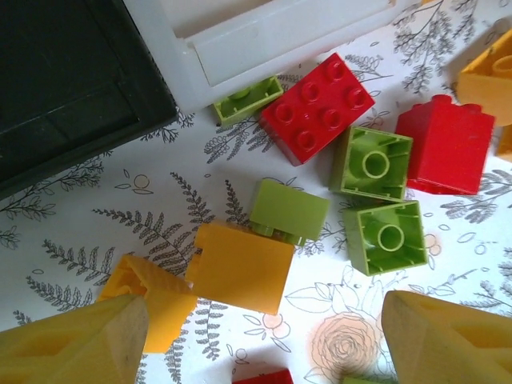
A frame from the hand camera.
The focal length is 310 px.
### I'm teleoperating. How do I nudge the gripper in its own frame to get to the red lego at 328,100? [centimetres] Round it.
3 to the right; 5 up; 8 forward

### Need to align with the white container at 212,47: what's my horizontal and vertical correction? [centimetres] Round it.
2 to the left; 7 up

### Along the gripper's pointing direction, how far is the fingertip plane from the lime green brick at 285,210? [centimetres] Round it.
5

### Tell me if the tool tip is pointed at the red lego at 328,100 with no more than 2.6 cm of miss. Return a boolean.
False

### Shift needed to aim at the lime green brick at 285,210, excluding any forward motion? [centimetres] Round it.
1 to the right; 1 up

